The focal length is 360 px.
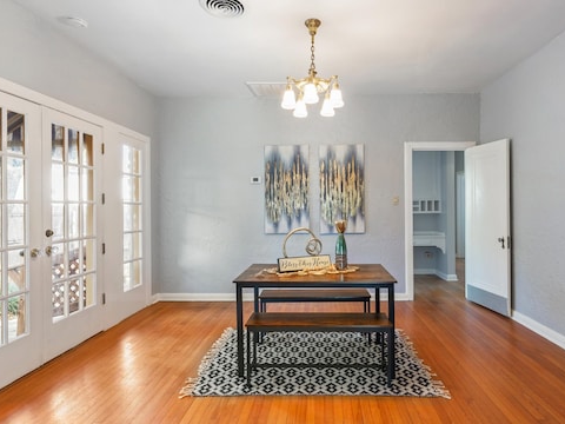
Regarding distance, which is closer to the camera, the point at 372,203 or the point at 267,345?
the point at 267,345

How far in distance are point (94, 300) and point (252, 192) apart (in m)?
2.18

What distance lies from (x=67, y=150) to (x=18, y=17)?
104 cm

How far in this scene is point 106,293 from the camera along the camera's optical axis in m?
3.90

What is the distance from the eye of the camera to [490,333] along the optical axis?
3359 mm

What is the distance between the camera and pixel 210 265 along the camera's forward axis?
498 cm

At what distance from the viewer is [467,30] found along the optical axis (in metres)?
2.95

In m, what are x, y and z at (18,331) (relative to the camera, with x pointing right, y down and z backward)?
(-1.93, 0.88, -2.83)

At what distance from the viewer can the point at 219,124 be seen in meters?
4.94

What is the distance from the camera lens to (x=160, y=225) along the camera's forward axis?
5.04 meters

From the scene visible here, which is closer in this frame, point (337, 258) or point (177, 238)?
point (337, 258)

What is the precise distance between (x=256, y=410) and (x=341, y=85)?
3.61 metres

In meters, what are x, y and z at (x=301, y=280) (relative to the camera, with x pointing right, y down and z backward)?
(0.14, 0.47, -2.47)

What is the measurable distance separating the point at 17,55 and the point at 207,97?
93.0 inches

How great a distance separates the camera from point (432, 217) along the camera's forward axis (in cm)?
635

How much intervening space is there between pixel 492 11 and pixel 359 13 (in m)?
1.03

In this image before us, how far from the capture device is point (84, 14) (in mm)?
2961

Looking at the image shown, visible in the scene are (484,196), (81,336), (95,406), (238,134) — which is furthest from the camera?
(238,134)

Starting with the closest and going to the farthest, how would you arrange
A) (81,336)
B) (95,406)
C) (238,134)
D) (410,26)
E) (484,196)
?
(95,406) < (410,26) < (81,336) < (484,196) < (238,134)

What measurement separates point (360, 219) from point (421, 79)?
1878 mm

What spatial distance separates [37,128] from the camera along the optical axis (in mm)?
2998

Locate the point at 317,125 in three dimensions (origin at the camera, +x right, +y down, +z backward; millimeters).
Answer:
(477, -1158, -4789)

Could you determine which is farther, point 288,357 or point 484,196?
point 484,196
